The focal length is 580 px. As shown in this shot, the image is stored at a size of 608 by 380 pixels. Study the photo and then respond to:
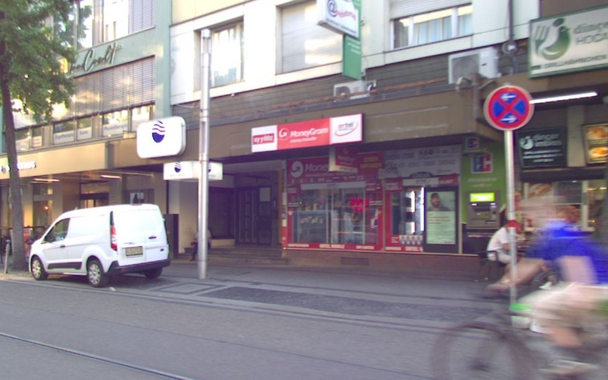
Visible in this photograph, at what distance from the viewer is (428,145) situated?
45.8 ft

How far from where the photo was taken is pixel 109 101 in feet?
68.8

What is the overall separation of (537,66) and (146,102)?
13298 mm

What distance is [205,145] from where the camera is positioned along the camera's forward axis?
13890 mm

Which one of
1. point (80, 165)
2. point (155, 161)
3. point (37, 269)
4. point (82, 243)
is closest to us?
point (82, 243)

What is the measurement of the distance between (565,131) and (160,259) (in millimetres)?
9039

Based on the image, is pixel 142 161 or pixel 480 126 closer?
pixel 480 126

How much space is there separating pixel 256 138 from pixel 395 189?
3.63 m

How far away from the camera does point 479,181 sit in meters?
13.4

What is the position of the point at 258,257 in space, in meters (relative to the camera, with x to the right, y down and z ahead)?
(-1.36, 1.95, 17.12)

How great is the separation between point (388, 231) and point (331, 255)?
1718mm

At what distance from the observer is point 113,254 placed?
1252 cm

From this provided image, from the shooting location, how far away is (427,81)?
1425cm

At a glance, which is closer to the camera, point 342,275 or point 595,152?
point 595,152

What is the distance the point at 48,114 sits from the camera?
16857mm

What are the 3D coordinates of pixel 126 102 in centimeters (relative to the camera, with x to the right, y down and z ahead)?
(-634, -306, 2035)

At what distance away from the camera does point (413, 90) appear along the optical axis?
568 inches

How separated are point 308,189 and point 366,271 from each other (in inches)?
113

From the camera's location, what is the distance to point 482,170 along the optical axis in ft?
43.9

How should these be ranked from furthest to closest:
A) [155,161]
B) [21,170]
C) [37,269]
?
[21,170]
[155,161]
[37,269]

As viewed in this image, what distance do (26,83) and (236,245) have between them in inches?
359

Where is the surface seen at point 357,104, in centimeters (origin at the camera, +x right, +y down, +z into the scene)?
(111, -174, 1242)

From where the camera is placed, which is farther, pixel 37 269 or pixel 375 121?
pixel 37 269
